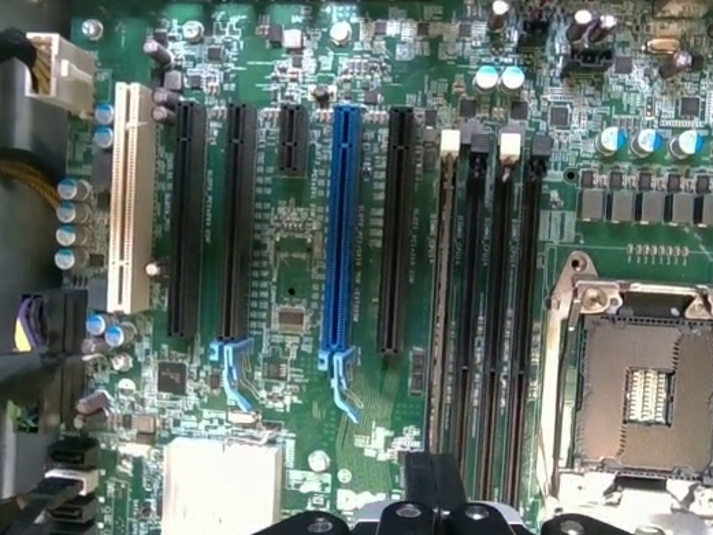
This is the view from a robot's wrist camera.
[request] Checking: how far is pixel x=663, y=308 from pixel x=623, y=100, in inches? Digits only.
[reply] 3.1
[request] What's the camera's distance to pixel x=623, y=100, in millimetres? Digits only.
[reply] 191
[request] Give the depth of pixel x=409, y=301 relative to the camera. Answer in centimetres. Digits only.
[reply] 20.5
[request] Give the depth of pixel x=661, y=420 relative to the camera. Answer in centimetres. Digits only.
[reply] 19.2
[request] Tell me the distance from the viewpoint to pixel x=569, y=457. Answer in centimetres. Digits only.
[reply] 19.6
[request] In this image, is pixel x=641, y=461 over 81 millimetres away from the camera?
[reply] Yes.
